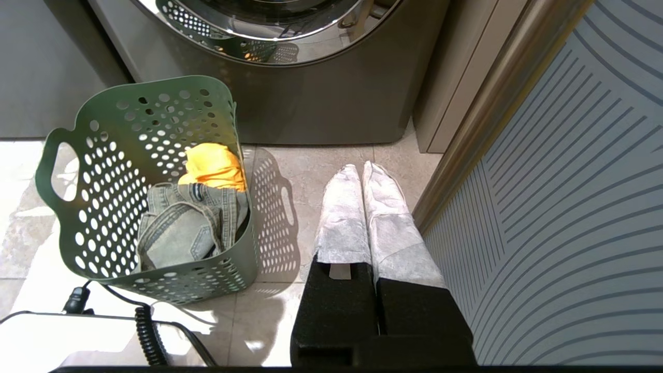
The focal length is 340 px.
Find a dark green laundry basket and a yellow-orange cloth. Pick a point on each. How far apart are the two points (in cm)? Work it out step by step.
Dark green laundry basket: at (103, 155), depth ≈ 63.1 cm
Yellow-orange cloth: at (215, 165), depth ≈ 75.2 cm
Offset in the image plane ≈ 17.3 cm
Depth offset = 75.2 - 63.1 = 12.1 cm
Straight-line distance = √(offset in the image plane² + depth offset²) = √(17.3² + 12.1²) = 21.1 cm
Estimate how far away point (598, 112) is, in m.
0.240
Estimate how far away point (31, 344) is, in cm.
44.1
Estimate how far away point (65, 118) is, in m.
0.857
